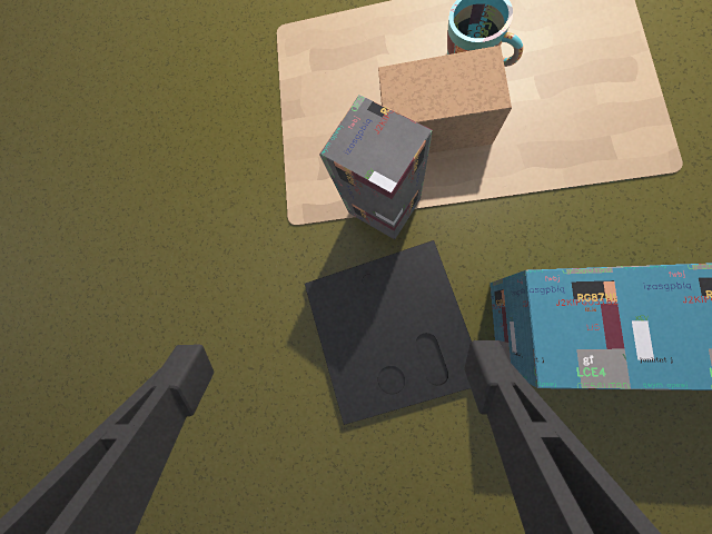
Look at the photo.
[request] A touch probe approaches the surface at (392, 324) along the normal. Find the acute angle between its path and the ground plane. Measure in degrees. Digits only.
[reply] 90
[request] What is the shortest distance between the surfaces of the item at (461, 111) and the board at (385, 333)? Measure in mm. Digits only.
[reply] 121
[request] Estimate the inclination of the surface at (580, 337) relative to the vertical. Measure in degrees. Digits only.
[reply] 90
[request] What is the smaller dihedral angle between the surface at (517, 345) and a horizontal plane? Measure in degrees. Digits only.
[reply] 90
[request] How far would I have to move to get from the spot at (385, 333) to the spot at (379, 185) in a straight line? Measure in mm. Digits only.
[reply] 193
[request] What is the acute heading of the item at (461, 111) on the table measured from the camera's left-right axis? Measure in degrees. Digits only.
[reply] 4
